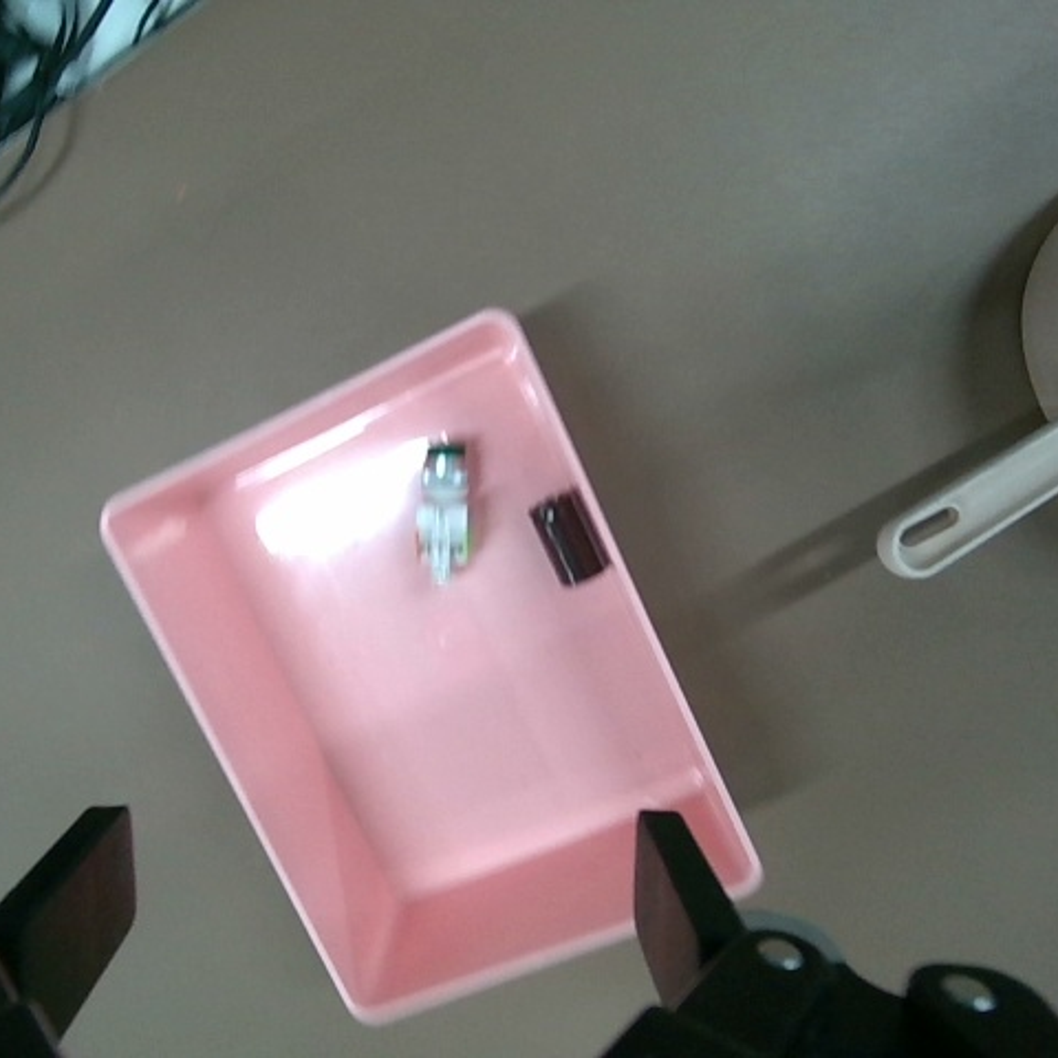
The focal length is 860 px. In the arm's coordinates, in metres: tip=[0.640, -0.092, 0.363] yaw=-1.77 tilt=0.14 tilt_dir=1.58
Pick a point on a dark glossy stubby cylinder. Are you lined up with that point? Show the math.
Dark glossy stubby cylinder: at (571, 541)
Where the gripper would land: (504, 569)
Error right in the picture ≈ 0.040 m
Error up in the picture ≈ 0.019 m
Picture right, in the arm's axes = (cos(yaw), sin(yaw)) = (cos(-1.77), sin(-1.77)) = (-0.198, -0.980)
Picture up, in the arm's axes = (-sin(yaw), cos(yaw)) = (0.980, -0.198)
Move = error right × picture right + error up × picture up = 0.040 × (-0.198, -0.980) + 0.019 × (0.980, -0.198) = (0.011, -0.043) m
Target = tip + move = (0.640, -0.092) + (0.011, -0.043) = (0.651, -0.135) m
Distance to move = √(0.011² + (-0.043)²) = 0.044 m
Lined up (within 0.02 m)? 0.044 ≥ 0.02, so no
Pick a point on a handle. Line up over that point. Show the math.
Handle: at (1028, 474)
Where the gripper would land: (504, 569)
Error right in the picture ≈ 0.265 m
Error up in the picture ≈ 0.057 m
Picture right, in the arm's axes = (cos(yaw), sin(yaw)) = (cos(-1.77), sin(-1.77)) = (-0.198, -0.980)
Picture up, in the arm's axes = (-sin(yaw), cos(yaw)) = (0.980, -0.198)
Move = error right × picture right + error up × picture up = 0.265 × (-0.198, -0.980) + 0.057 × (0.980, -0.198) = (0.003, -0.271) m
Target = tip + move = (0.640, -0.092) + (0.003, -0.271) = (0.643, -0.363) m
Distance to move = √(0.003² + (-0.271)²) = 0.271 m
Already lined up (within 0.02 m)? 0.271 ≥ 0.02, so no
